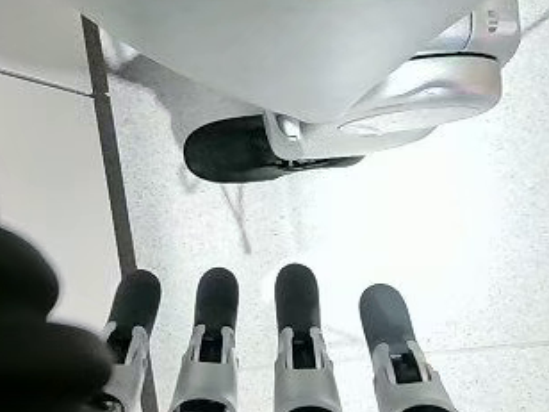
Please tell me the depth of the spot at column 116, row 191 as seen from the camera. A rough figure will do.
56 cm
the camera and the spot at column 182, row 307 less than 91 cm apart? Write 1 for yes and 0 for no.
1
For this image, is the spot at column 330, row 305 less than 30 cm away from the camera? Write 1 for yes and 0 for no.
0
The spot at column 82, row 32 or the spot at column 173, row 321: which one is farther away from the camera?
The spot at column 173, row 321
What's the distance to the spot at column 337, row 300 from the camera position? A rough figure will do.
61 cm
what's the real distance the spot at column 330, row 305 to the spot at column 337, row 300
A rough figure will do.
1 cm
